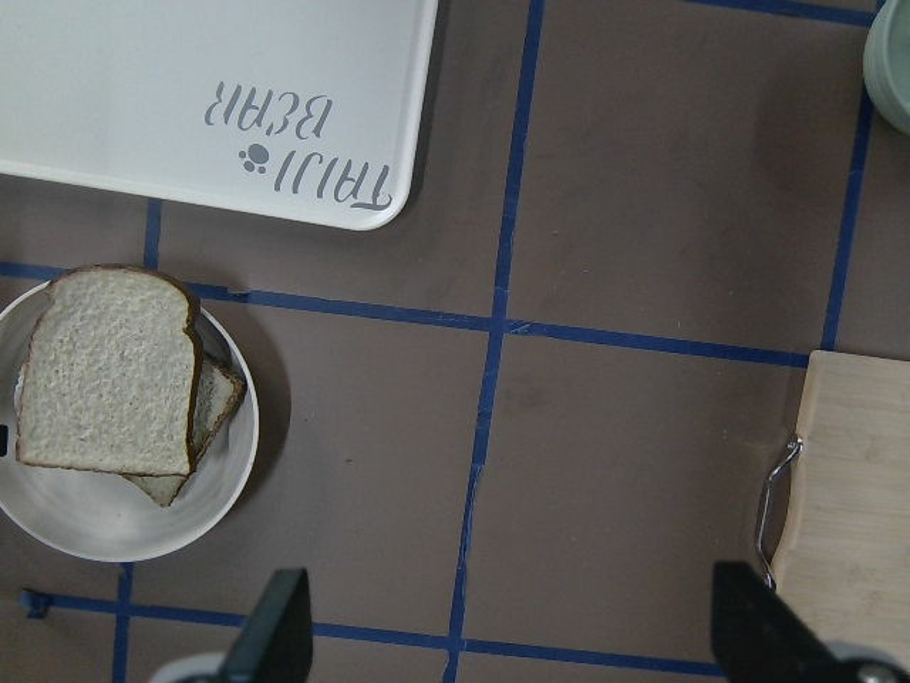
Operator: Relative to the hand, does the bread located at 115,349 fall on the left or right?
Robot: left
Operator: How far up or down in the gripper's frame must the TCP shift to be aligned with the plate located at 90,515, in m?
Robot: 0.101 m down
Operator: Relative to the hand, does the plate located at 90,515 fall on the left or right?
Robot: left
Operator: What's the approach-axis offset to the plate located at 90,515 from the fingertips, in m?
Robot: 0.301 m
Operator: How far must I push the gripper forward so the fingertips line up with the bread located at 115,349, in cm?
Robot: 27.0 cm
